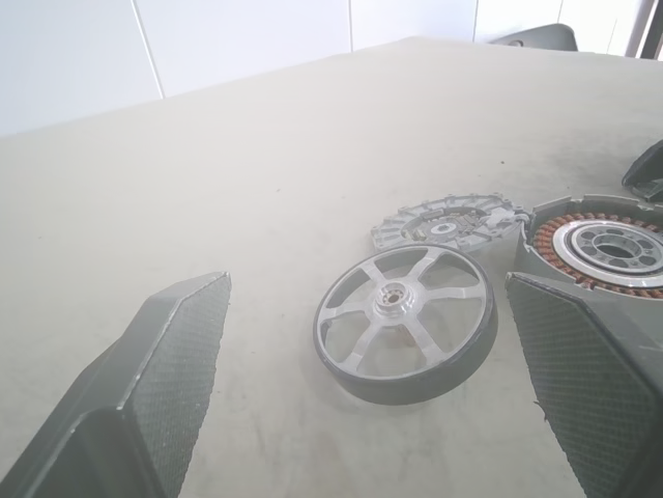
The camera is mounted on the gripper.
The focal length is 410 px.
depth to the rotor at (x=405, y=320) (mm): 172
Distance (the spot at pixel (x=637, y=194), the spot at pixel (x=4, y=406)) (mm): 399
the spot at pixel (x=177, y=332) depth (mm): 72
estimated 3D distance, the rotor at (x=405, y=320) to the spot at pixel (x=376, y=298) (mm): 19
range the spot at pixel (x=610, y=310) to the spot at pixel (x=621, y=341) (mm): 9
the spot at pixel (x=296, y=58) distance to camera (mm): 772
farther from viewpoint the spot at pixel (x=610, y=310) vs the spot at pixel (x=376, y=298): spot at pixel (x=376, y=298)
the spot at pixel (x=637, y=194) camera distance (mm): 281
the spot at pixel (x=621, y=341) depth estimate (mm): 64
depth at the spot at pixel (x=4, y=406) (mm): 192
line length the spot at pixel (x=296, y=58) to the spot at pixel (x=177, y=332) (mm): 800
